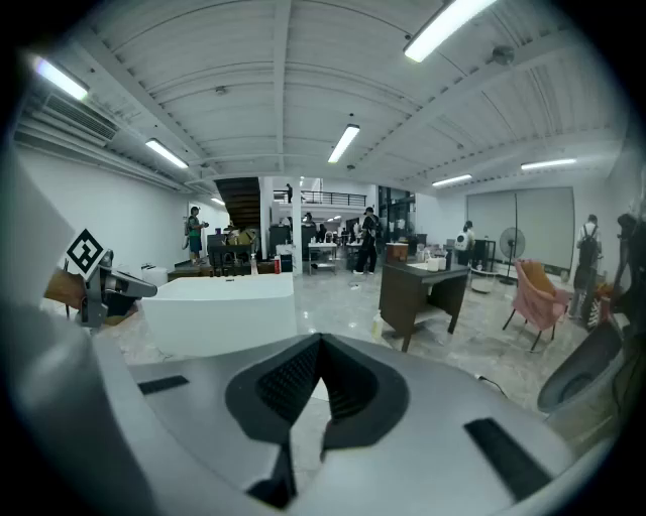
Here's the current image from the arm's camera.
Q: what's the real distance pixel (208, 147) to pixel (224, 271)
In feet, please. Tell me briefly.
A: ~9 feet
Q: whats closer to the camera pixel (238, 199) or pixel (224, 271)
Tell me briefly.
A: Pixel (224, 271) is closer.
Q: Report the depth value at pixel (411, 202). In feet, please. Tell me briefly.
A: That's 18 feet.
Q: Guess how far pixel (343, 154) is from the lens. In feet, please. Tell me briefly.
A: That's 10 feet.
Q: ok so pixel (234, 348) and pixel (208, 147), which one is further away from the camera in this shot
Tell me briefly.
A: My answer is pixel (208, 147).
